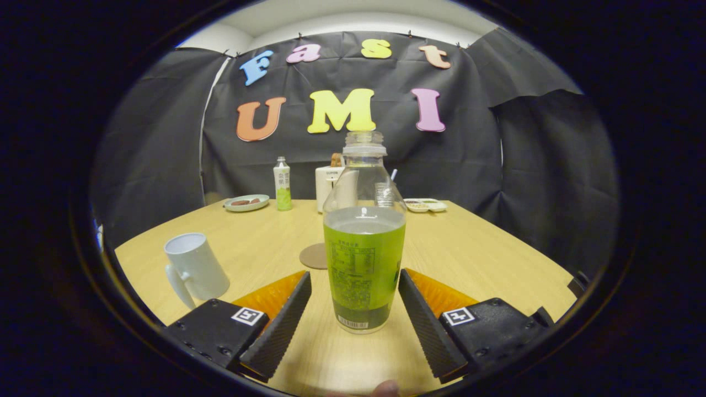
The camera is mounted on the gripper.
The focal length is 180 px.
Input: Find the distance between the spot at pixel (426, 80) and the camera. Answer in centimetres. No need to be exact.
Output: ~69 cm
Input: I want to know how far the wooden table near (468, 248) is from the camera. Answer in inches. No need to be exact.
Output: ~12 in
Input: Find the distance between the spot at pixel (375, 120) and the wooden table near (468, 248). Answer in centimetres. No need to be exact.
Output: ~75 cm
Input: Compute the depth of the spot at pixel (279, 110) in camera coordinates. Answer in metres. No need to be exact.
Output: ~0.77 m
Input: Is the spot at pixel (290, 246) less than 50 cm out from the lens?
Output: yes
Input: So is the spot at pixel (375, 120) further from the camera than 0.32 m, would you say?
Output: yes
